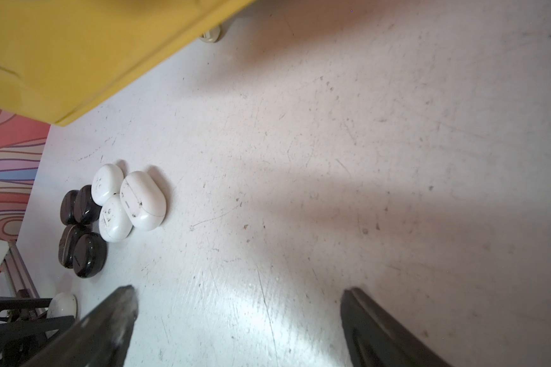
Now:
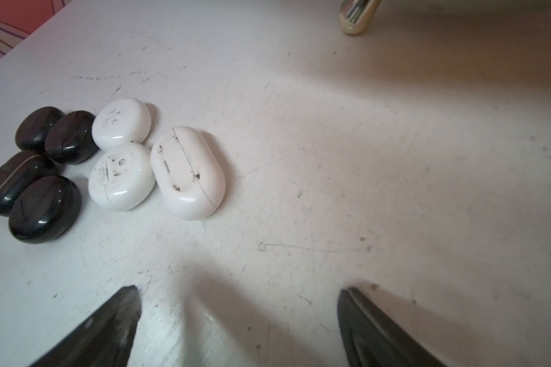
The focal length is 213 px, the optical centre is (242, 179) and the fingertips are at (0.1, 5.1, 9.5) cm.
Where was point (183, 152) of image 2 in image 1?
[132, 191]
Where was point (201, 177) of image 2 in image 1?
[143, 203]
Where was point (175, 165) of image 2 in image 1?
[130, 201]
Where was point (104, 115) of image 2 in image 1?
[94, 184]
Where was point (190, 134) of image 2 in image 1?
[134, 177]
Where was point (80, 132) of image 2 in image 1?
[88, 200]
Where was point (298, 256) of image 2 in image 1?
[209, 226]
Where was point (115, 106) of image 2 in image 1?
[97, 175]
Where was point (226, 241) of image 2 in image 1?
[175, 232]
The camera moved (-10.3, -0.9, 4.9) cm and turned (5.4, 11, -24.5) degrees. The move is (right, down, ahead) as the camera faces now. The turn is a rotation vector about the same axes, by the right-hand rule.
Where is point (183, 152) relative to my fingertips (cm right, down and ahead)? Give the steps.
In image 1: (132, 191)
Lens distortion: small
Without the rotation = (132, 191) rotated by (-5.4, -11, 24.5) degrees = (76, 151)
Shift in x = 76 - 183 = -107 px
Pixels from centre = 76 - 242 = -166 px
Depth = (focal length * move right - pixels from centre * move ahead) / shift = (213 * (-10.3) - (-166) * 4.9) / (-107) = (-2193.9 - (-813.4)) / (-107) = -1380.5 / (-107) = 12.9 cm
Right of the camera = (x - centre x) * depth / focal length = (183 - 242) * 12.9 / 213 = -3.6 cm
Down from the camera = (y - centre y) * depth / focal length = (152 - 179) * 12.9 / 213 = -1.6 cm
From the fingertips = (right, down, depth) - fingertips = (-3.6, -1.6, 12.9) - (0.1, 5.1, 9.5) = (-3.7, -6.7, 3.4) cm
Is that point where the fingertips would close? no
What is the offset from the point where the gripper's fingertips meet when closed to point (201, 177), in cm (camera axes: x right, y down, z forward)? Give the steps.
In image 1: (143, 203)
Lens distortion: small
Without the rotation = (143, 203) rotated by (-5.4, -11, 24.5) degrees = (82, 169)
Shift in x = 82 - 201 = -119 px
Pixels from centre = 82 - 242 = -160 px
Depth = (focal length * move right - pixels from centre * move ahead) / shift = (213 * (-10.3) - (-160) * 4.9) / (-119) = (-2193.9 - (-784)) / (-119) = -1409.9 / (-119) = 11.8 cm
Right of the camera = (x - centre x) * depth / focal length = (201 - 242) * 11.8 / 213 = -2.3 cm
Down from the camera = (y - centre y) * depth / focal length = (177 - 179) * 11.8 / 213 = -0.1 cm
From the fingertips = (right, down, depth) - fingertips = (-2.3, -0.1, 11.8) - (0.1, 5.1, 9.5) = (-2.4, -5.2, 2.3) cm
Is that point where the fingertips would close? no
